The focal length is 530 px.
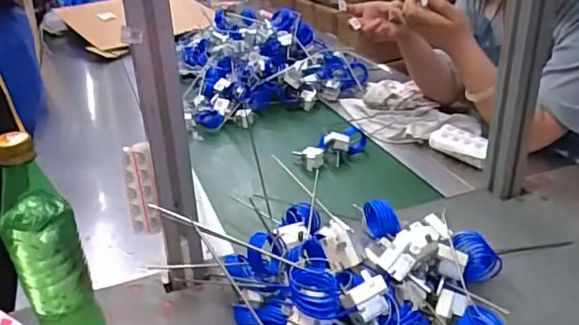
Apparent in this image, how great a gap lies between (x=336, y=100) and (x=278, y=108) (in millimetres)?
133

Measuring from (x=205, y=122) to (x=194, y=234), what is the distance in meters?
0.492

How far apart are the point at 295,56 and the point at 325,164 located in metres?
0.305

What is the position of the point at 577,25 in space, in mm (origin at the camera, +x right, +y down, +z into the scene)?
(457, -217, 848)

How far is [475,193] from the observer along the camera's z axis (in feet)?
2.583

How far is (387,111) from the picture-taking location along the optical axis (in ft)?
3.489

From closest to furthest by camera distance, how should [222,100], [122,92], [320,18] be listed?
[222,100] → [122,92] → [320,18]

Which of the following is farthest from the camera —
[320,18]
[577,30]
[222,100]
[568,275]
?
[320,18]

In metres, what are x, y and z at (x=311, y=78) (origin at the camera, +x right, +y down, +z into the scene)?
(0.047, -0.180, 1.143)

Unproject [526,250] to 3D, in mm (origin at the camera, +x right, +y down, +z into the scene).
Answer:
(292, 109, 659)

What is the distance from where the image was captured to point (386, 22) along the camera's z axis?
0.917 m

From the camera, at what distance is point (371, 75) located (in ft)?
4.384

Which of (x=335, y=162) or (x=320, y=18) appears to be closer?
(x=335, y=162)

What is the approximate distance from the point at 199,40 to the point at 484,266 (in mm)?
985

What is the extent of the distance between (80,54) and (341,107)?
0.962 metres

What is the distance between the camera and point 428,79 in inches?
46.43

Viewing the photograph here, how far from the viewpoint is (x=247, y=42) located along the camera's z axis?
1198mm

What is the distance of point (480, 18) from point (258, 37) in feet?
1.504

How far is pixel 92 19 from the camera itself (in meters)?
1.609

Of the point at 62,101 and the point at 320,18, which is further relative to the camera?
the point at 320,18

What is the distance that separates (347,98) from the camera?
1.152 metres

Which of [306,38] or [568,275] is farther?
[306,38]

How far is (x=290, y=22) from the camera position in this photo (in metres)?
1.188
